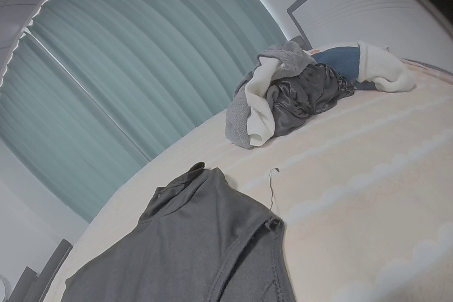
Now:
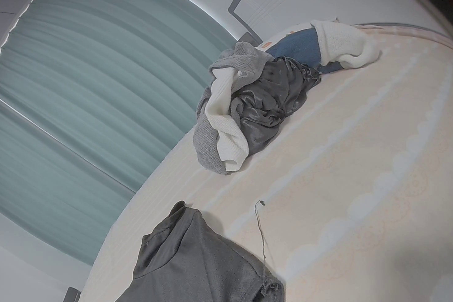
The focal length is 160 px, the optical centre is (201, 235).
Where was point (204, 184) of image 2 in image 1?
[226, 154]
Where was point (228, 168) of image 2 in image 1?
[252, 142]
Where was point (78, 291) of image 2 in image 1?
[71, 245]
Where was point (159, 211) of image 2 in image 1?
[174, 174]
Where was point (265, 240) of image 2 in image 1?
[274, 195]
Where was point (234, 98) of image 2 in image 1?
[272, 85]
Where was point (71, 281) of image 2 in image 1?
[66, 234]
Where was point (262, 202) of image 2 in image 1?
[277, 169]
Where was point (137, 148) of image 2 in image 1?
[162, 117]
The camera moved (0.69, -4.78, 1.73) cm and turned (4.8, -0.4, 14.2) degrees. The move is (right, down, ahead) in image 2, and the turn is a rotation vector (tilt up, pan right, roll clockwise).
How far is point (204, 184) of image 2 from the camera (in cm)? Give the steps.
Match in image 1: (226, 154)
Lens distortion: too large to triangulate
Depth ≈ 28.9 cm
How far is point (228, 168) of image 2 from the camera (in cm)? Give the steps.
Match in image 1: (252, 142)
Lens distortion: too large to triangulate
Depth ≈ 23.1 cm
